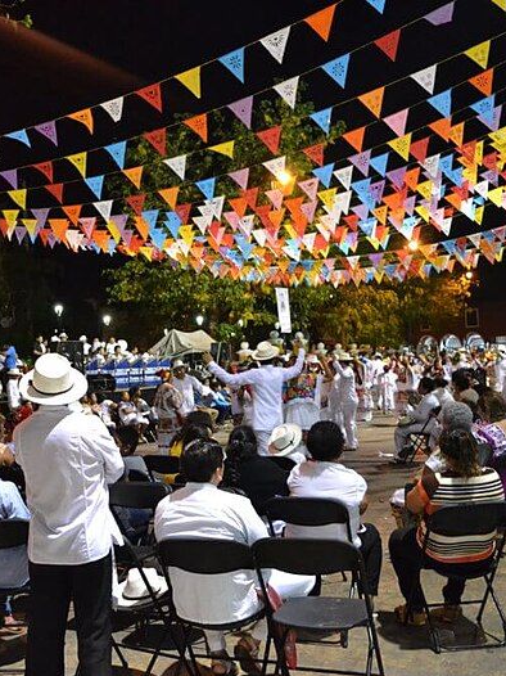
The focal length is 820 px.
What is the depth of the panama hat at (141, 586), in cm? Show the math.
Edge pixels: (113, 595), (165, 578)
Real size ≈ 30.4 cm
Size in pixels = sqrt((165 - 113)^2 + (595 - 578)^2) = 55 px
Depth = focal length * real size / size in pixels = 820 * 30.4 / 55 = 453.2 cm
